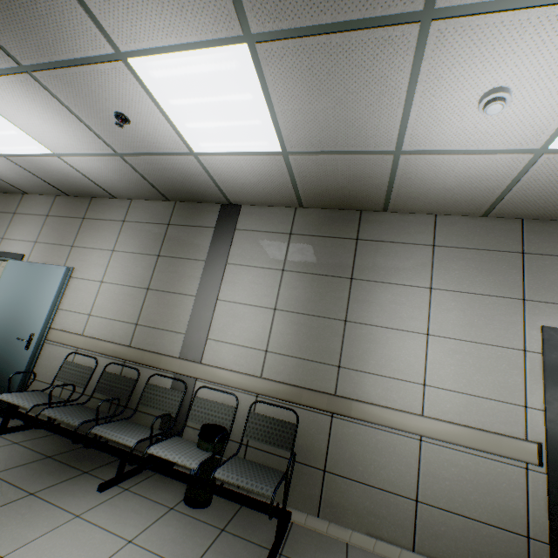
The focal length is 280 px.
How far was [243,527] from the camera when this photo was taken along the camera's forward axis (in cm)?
240

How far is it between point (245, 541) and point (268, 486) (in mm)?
493

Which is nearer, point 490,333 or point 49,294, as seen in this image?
point 490,333

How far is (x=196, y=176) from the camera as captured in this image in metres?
3.35

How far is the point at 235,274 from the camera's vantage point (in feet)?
11.6

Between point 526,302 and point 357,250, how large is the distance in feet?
5.49

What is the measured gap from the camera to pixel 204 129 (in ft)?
8.39

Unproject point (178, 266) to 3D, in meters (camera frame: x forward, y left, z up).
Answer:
(3.79, 1.37, 0.17)

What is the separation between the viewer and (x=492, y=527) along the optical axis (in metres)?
2.29

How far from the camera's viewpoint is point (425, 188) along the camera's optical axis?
9.01 ft

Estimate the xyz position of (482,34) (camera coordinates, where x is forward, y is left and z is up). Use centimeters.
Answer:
(148, -108, 129)

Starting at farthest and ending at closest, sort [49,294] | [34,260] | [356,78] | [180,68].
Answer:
[34,260] > [49,294] > [180,68] > [356,78]

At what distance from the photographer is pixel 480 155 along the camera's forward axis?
223 cm

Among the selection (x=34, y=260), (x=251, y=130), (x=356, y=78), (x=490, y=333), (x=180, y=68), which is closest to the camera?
(x=356, y=78)

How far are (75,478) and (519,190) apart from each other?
4.86 metres

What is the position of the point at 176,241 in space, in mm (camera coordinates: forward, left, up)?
(3916, 1438, 520)

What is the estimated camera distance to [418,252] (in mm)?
3074

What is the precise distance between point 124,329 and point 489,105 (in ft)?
14.0

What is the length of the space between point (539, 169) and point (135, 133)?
11.9 ft

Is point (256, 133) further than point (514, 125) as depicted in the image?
Yes

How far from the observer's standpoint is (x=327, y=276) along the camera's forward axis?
10.6 feet

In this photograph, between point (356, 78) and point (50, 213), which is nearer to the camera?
point (356, 78)

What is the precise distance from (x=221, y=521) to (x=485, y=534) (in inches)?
86.1
